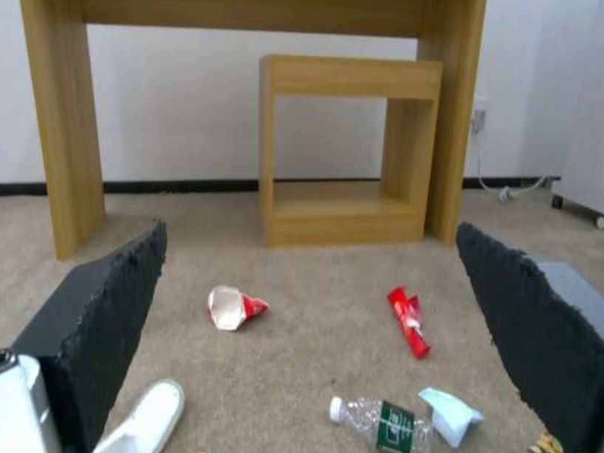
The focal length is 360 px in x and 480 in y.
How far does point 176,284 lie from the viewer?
1.007 metres

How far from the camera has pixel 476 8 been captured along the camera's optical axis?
3.791ft

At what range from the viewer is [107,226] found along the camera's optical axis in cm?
133.6

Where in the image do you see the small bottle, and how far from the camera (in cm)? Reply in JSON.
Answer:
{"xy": [379, 422], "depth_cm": 57.1}

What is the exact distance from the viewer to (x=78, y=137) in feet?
3.964

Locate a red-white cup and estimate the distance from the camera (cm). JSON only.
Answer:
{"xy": [232, 307], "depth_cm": 84.6}

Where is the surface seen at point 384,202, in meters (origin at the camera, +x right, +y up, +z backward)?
(0.323, 0.069, -1.410)

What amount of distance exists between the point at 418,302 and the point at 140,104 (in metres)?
1.402

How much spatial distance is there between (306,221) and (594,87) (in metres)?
1.389

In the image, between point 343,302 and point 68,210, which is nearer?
point 343,302

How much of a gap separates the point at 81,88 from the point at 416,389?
4.328ft

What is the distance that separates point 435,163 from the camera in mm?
1373

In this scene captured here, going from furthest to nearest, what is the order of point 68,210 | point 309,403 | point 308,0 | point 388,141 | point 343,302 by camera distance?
point 388,141 > point 308,0 > point 68,210 > point 343,302 > point 309,403

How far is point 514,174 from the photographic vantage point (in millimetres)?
2078

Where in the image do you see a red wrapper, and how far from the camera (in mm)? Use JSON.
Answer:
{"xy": [408, 321], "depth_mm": 865}

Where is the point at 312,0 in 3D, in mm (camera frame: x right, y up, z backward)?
(37, 665, -1392)

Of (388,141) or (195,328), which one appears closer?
(195,328)

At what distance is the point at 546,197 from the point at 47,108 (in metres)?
2.291

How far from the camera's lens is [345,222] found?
1275mm

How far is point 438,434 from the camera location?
62.0 centimetres
